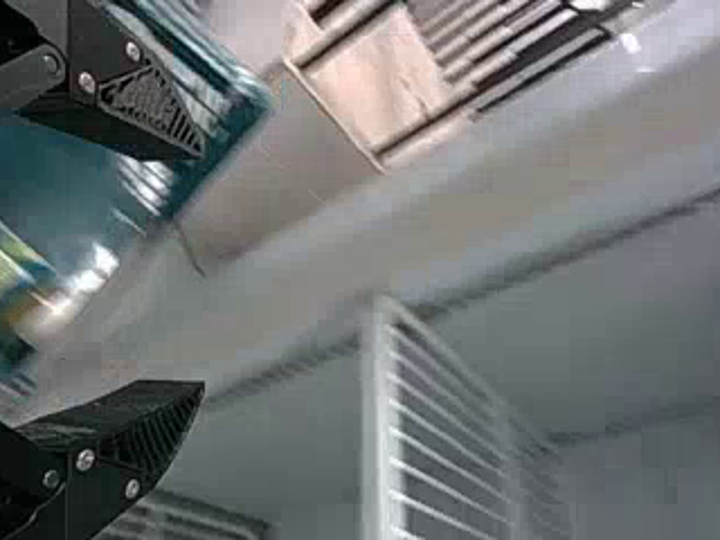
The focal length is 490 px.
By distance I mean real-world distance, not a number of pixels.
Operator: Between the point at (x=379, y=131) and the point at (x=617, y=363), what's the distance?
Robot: 39.4 in
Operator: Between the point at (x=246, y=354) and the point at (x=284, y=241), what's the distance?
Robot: 3.9 in
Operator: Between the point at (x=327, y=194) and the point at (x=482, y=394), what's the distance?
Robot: 33.5 in
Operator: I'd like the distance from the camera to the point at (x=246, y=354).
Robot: 14.8 in
